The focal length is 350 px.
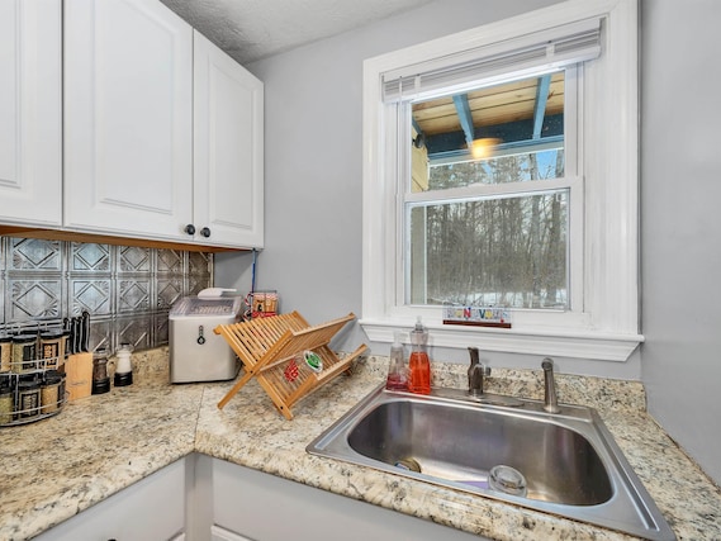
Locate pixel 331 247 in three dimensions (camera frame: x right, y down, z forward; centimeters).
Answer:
(-13, -10, 150)

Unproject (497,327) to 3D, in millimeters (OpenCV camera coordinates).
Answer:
(476, 199, 1233)

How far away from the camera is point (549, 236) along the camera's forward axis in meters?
1.27

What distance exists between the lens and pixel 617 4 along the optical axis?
109 centimetres

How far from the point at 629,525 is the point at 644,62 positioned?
1210 mm

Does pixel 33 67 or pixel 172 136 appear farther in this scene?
pixel 172 136

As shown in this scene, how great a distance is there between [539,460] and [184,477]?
38.1 inches

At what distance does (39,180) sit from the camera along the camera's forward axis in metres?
0.85

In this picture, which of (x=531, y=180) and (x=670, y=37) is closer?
(x=670, y=37)

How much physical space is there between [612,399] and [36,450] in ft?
5.05

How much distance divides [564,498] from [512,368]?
0.38 meters

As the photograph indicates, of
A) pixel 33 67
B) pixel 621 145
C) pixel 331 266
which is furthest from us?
pixel 331 266

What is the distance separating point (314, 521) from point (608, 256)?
112cm

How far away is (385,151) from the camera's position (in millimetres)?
1461

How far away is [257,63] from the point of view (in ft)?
5.45

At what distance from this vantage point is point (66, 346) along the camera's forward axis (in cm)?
109

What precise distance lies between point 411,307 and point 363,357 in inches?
11.1

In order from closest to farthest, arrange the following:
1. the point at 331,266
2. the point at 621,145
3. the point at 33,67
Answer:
the point at 33,67 → the point at 621,145 → the point at 331,266

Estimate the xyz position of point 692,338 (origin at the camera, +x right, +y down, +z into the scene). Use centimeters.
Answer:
(71, 15, 77)

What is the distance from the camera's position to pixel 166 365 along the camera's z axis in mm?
1425

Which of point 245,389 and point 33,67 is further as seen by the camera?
point 245,389

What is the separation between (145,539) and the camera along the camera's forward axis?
77 centimetres

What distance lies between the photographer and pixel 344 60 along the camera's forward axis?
1484 mm
